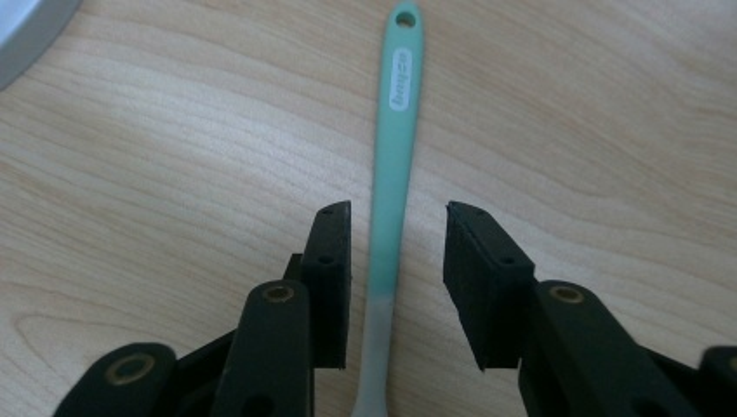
**If you stretched a string from the point at (369, 49) straight to the point at (360, 245), how long would it be in cm? Round it.**
Roughly 7 cm in a straight line.

**Length of the straight line joining the teal handle at (395, 146) and the point at (543, 131) in cm? Round it.**
I'd say 6 cm.

**How do the point at (360, 245) and the point at (543, 360) compare, which is closer to the camera?**
The nearer one is the point at (543, 360).

**camera to the point at (711, 127) distance pls
(Unit: cm) Round it.**
I'd say 14 cm.

**From this vantage point, how far off is the point at (32, 91) in cm? Round it.**
14 cm or so.

**What's the length of the vector from the point at (310, 68) to the point at (32, 91) in cm? Round it.**
It's about 10 cm.

**How far off is the teal handle at (395, 146) from whoever took this picture in cm? Round it.**
It's about 13 cm away.

